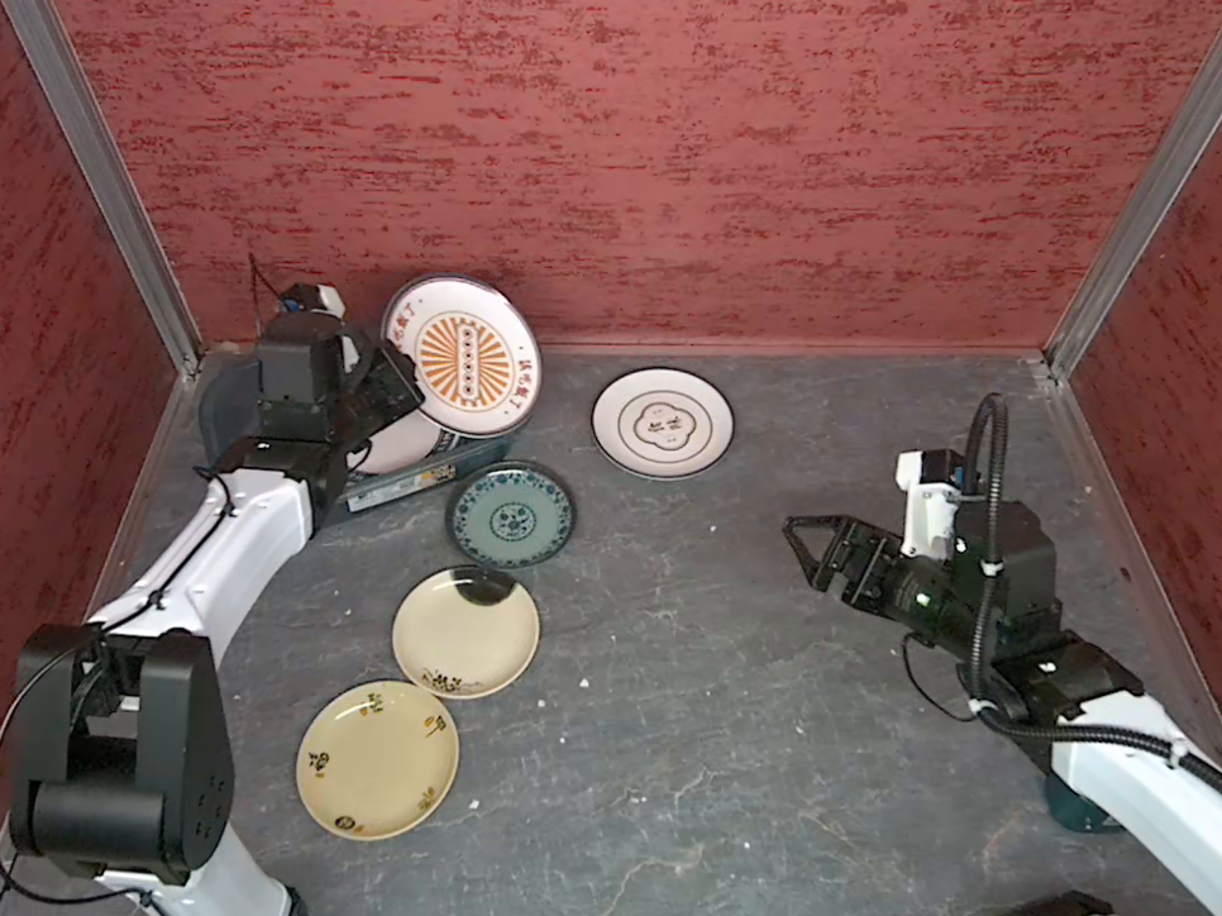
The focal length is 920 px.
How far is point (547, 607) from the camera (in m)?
0.997
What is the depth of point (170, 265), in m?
1.183
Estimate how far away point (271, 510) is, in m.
0.606
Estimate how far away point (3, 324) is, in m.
0.890
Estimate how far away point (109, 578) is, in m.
1.068
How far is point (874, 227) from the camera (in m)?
1.127
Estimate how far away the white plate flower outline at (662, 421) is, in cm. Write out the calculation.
True size ≈ 18.8 cm
Edges: (588, 421), (736, 421)
Apparent size = 736 - 588 = 148 px
Distance = focal length · true size / apparent size = 920 · 18.8 / 148 = 116.9 cm
